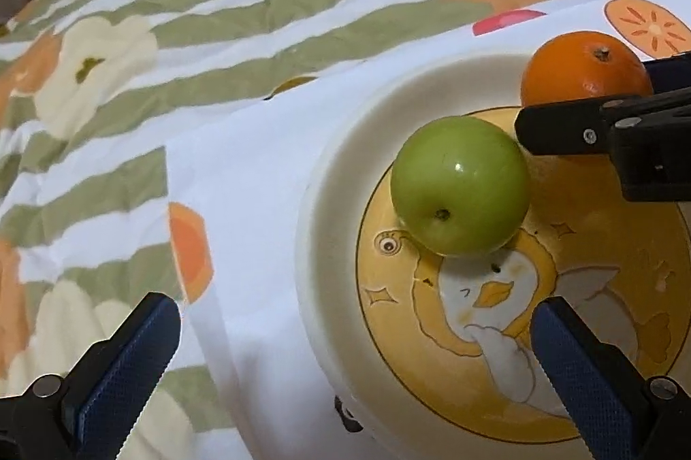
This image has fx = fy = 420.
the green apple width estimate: 5 cm
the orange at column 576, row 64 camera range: 13 cm
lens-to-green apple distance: 14 cm
